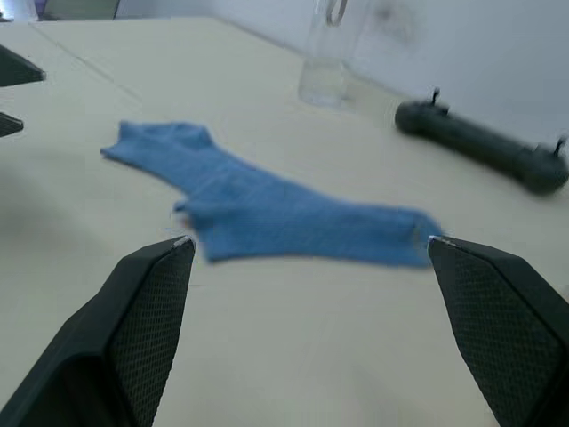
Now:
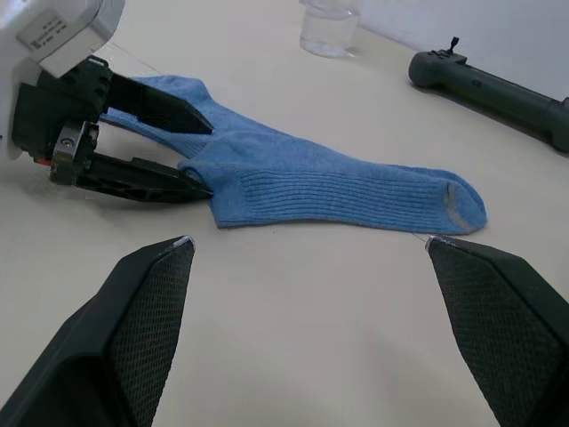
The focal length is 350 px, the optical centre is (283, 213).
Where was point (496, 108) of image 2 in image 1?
[474, 153]
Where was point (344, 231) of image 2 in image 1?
[318, 264]
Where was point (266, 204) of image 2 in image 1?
[251, 239]
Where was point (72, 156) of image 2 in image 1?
moved
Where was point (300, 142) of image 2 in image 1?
[285, 185]
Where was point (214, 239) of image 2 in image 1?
[204, 268]
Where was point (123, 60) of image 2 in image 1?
[136, 108]
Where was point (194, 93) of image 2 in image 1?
[197, 140]
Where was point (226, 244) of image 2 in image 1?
[214, 272]
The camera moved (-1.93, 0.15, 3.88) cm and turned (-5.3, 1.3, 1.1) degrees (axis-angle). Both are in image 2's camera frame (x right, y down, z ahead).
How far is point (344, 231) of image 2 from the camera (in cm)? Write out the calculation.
Same point in image 1: (318, 264)
Lens distortion: small
Without the rotation = (318, 264) rotated by (5.3, -1.3, -1.1) degrees = (310, 231)
Disparity in x = 310 - 344 = -34 px
Pixels from centre = 310 - 283 = 27 px
Depth = (focal length × move right - pixels from centre × move ahead) / disparity = (350 × (-1.93) - 27 × 3.88) / (-34) = (-675.5 - 104.76) / (-34) = -780.26 / (-34) = 22.9 cm
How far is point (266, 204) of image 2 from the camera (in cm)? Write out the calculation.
Same point in image 1: (251, 239)
Lens distortion: small
Without the rotation = (251, 239) rotated by (5.3, -1.3, -1.1) degrees = (243, 207)
Disparity in x = 243 - 266 = -23 px
Pixels from centre = 243 - 283 = -40 px
Depth = (focal length × move right - pixels from centre × move ahead) / disparity = (350 × (-1.93) - (-40) × 3.88) / (-23) = (-675.5 - (-155.2)) / (-23) = -520.3 / (-23) = 22.6 cm
